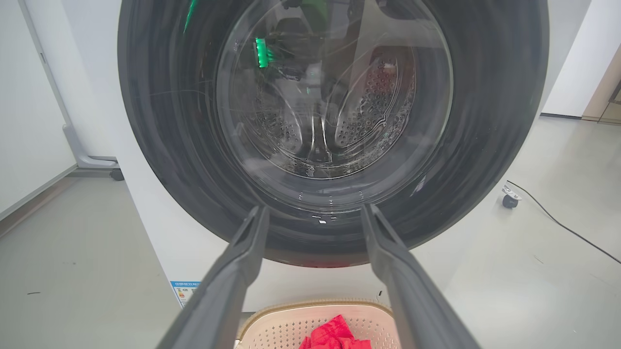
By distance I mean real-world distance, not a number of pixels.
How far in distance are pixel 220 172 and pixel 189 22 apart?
171mm

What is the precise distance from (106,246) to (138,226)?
0.306ft

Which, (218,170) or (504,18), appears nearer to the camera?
(504,18)

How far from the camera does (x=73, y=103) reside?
0.71 meters

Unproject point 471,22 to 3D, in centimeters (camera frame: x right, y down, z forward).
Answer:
(15.9, -14.9, 22.6)

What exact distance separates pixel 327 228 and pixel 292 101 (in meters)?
0.19

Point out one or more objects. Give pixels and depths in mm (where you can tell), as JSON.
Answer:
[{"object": "small caster", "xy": [509, 200], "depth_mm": 925}, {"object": "cable", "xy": [558, 223]}, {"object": "door", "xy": [330, 120]}]

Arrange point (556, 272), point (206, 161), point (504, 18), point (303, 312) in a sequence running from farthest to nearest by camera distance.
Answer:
point (556, 272), point (303, 312), point (206, 161), point (504, 18)

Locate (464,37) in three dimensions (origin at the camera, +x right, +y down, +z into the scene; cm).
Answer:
(16.0, -14.1, 23.8)

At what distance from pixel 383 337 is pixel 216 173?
0.39m

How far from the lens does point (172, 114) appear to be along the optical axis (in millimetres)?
254

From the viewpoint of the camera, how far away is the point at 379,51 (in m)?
0.28

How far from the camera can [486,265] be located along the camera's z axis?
2.211 ft

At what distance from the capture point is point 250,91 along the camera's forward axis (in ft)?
0.97

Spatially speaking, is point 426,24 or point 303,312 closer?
point 426,24

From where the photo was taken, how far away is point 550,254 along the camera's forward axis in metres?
0.72

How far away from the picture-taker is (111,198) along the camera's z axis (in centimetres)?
79.1

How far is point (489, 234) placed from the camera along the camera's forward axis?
0.79 m
